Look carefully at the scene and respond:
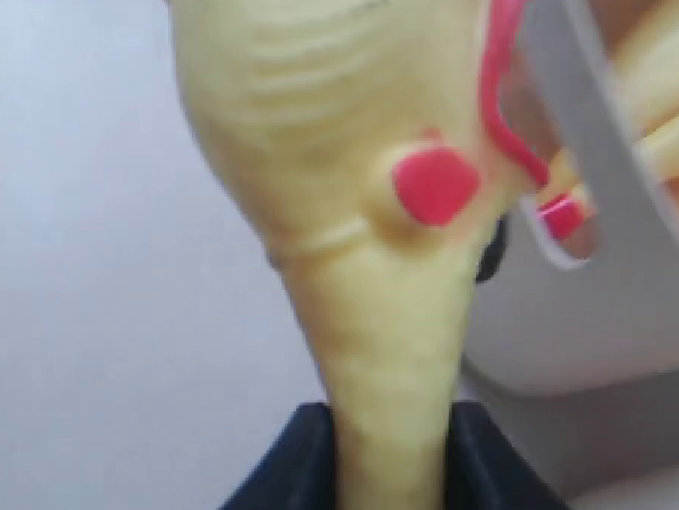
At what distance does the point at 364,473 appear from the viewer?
9.5 cm

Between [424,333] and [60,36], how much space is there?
0.899ft

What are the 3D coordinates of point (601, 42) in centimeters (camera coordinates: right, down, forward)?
(11.4, -9.2, 31.7)

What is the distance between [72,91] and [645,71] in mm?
232

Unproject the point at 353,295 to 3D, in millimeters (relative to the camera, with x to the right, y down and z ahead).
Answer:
(2, 5, 98)

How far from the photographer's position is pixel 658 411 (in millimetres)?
354

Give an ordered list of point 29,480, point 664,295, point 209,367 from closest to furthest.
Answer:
1. point 664,295
2. point 29,480
3. point 209,367

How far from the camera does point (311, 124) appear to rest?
92mm

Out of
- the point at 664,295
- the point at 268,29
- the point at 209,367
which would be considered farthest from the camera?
the point at 209,367

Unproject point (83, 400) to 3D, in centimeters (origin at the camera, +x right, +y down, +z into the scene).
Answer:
(-9.1, 5.2, 27.3)

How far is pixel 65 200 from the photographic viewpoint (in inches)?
11.66

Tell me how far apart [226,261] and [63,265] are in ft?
0.198

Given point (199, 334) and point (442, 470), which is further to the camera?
point (199, 334)

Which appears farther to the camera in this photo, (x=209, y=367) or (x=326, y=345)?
(x=209, y=367)

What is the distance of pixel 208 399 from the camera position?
0.939 ft

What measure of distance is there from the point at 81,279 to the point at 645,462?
26.1 cm

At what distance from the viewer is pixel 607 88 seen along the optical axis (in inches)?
7.79

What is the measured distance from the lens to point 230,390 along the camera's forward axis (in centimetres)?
29.0

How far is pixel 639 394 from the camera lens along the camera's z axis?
0.353 m

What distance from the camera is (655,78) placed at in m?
0.287

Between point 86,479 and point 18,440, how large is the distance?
0.026 m

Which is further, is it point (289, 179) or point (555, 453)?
point (555, 453)

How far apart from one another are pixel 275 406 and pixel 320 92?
0.219 metres
